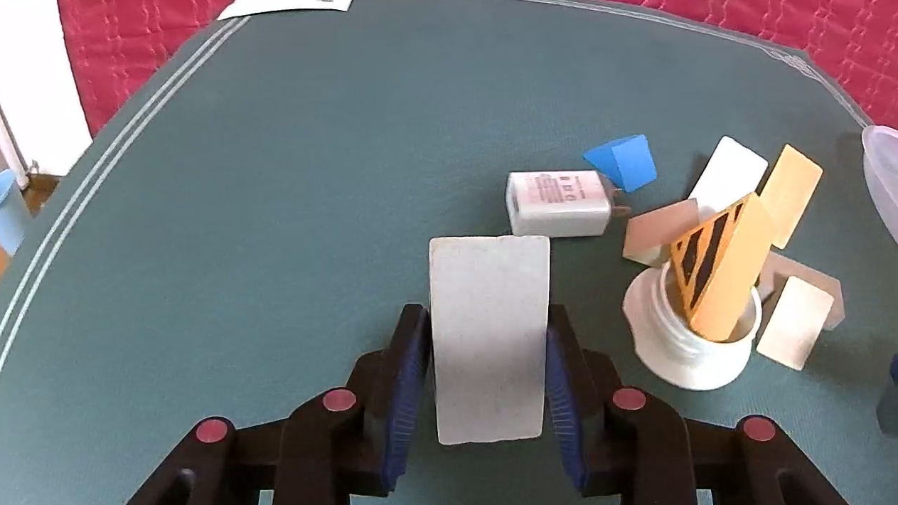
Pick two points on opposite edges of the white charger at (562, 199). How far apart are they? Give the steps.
Physical size ≈ 3.1 cm
Opposite edges: (562, 172), (563, 237)
Apparent size = √((563 - 562)² + (237 - 172)²) = 65 px
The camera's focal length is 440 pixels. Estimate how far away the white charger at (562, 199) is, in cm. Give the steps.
Distance = focal length · physical size / apparent size = 440 · 3.1 / 65 = 21.0 cm
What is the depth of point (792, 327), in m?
0.161
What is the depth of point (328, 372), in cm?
14.5
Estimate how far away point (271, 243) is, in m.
0.184
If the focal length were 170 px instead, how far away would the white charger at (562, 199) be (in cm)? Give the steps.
Distance = focal length · physical size / apparent size = 170 · 3.1 / 65 = 8.1 cm
